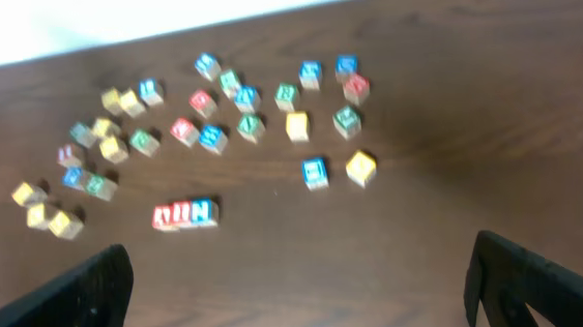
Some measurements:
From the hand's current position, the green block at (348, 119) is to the right.
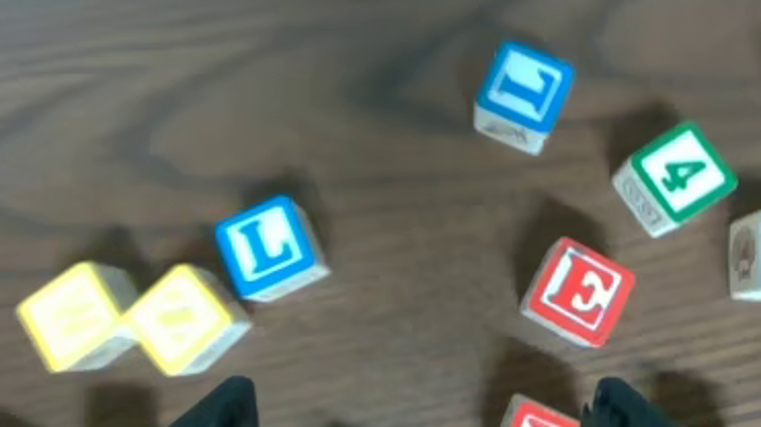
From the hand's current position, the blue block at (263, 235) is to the left.
